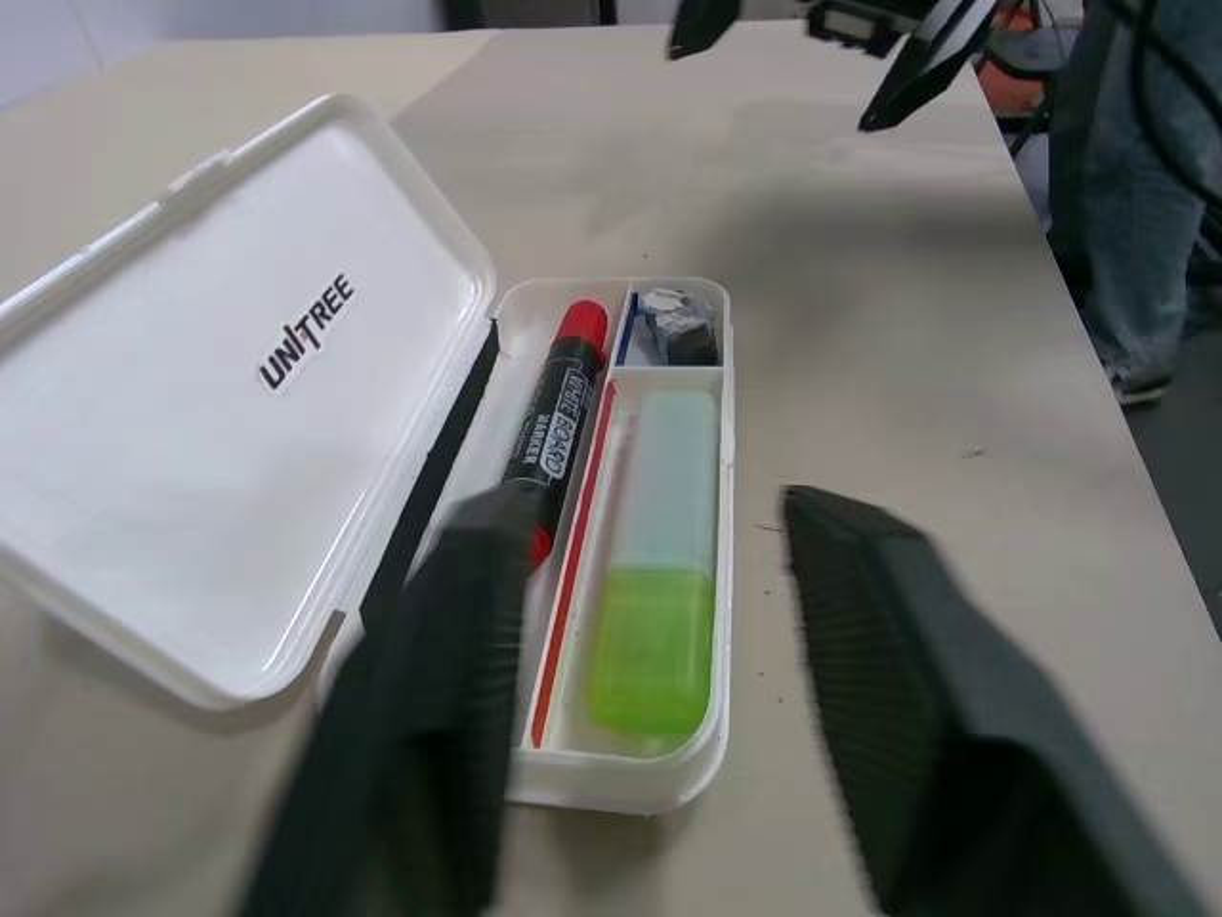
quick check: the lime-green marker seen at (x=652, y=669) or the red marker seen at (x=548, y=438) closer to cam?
The lime-green marker, it seems.
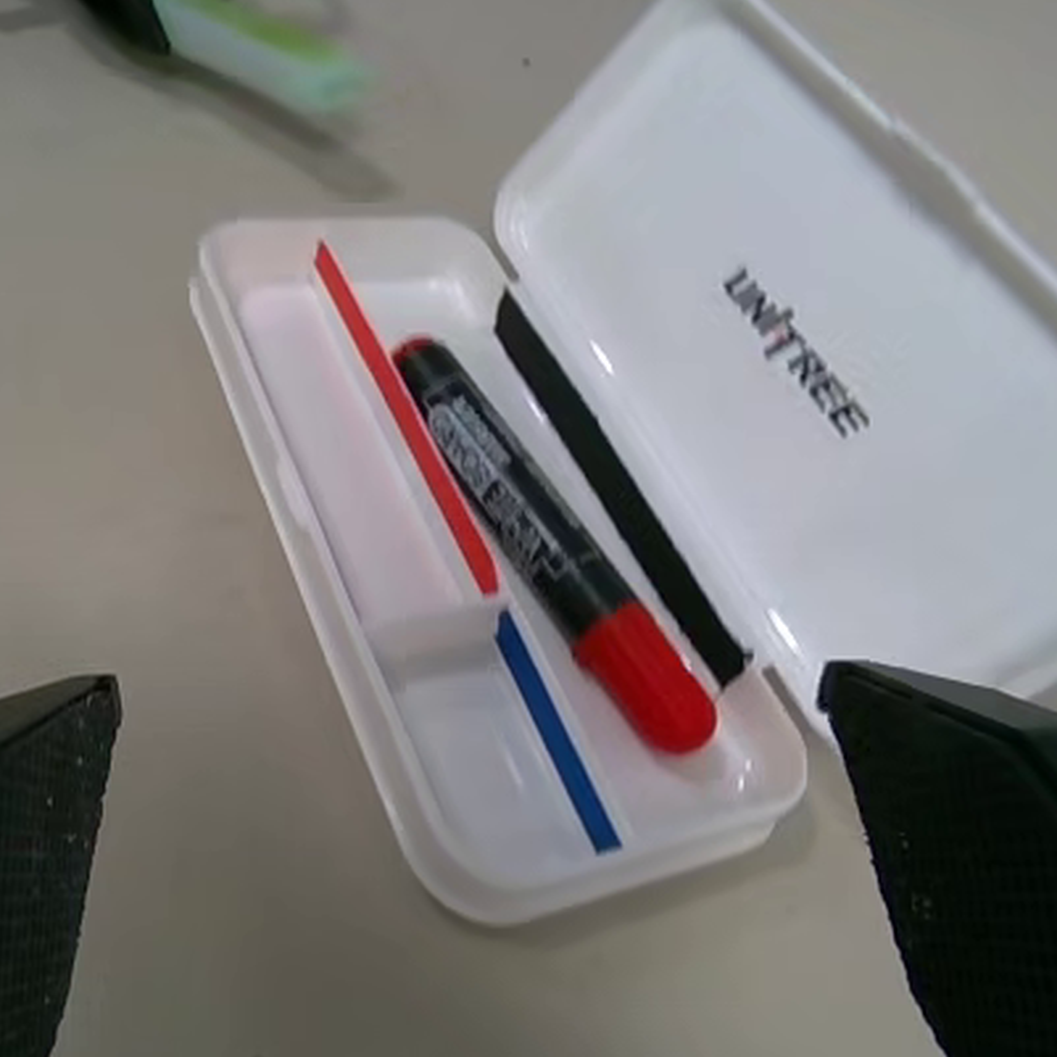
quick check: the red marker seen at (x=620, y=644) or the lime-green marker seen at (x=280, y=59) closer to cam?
The red marker, it seems.
